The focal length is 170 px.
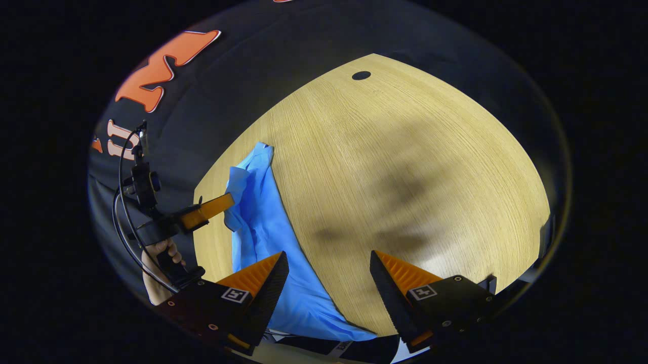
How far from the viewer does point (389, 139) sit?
0.234 metres

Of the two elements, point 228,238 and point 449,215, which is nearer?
point 449,215

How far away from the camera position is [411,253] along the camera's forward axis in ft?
0.552

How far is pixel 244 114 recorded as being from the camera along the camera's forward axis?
0.473 m

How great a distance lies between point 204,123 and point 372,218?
603 mm

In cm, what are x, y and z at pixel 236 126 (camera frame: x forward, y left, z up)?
(50.4, 33.2, 25.5)

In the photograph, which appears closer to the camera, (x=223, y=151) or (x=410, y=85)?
(x=410, y=85)

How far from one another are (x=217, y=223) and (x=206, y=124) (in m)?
0.393

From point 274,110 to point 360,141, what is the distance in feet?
1.223

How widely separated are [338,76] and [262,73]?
229 mm

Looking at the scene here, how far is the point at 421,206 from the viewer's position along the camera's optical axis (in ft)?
0.598

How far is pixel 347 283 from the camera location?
0.636 feet

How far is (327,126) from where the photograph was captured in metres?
0.313

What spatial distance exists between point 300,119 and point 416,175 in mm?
308

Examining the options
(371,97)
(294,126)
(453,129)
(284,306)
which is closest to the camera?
(453,129)

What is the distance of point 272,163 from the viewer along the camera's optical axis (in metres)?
0.367

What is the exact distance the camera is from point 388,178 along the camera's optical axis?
8.52 inches

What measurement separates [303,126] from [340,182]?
0.198 meters

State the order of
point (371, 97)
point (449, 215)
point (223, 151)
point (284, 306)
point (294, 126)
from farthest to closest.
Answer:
point (223, 151), point (294, 126), point (371, 97), point (284, 306), point (449, 215)

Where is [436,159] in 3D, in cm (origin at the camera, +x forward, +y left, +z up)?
(18.8, -15.7, 4.3)

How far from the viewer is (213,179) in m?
0.567

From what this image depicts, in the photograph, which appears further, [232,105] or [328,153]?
[232,105]

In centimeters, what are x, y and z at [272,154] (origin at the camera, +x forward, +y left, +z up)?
(37.8, 12.9, 8.9)
